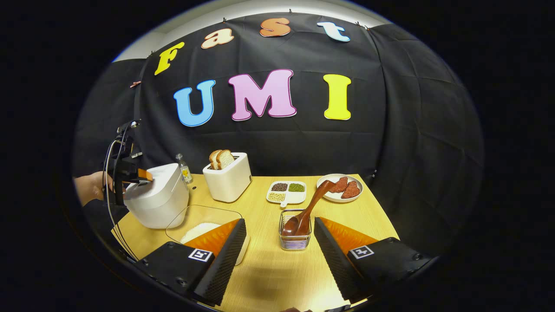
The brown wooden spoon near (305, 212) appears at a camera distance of 0.31 meters.
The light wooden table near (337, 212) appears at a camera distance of 0.42 meters.
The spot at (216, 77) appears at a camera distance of 0.62 meters.
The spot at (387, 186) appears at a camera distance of 0.72 meters.
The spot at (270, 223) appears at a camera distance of 0.40 meters.
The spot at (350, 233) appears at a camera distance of 0.09 meters.
